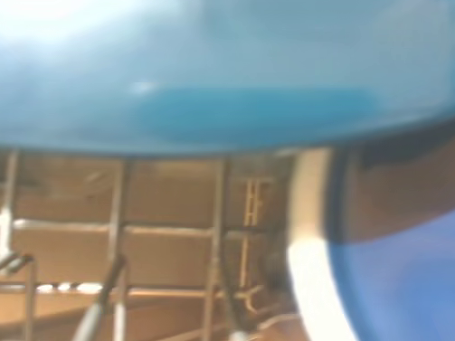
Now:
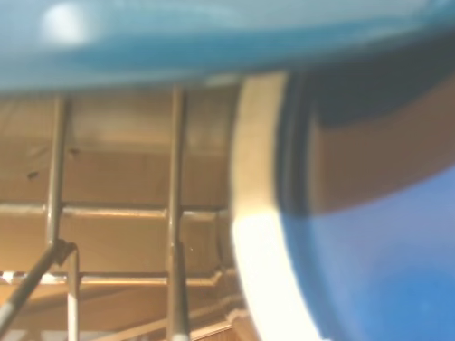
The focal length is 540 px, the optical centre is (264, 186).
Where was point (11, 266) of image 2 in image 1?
[68, 278]
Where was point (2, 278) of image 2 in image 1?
[58, 288]
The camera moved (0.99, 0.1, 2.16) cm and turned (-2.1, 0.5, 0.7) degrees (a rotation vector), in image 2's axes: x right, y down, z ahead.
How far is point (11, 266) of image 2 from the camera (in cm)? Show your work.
Match in image 1: (68, 278)
Lens distortion: small
With the camera's turn undone = (68, 278) rotated by (2.1, -0.5, -0.7) degrees = (65, 260)
Parallax in x = 65 - 11 = 54 px
Pixels from centre = 65 - 264 = -199 px
Depth = (focal length * move right - pixels from centre * move ahead) / parallax = (540 * 0.99 - (-199) * 2.16) / 54 = (534.6 - (-429.84)) / 54 = 964.44 / 54 = 17.9 cm
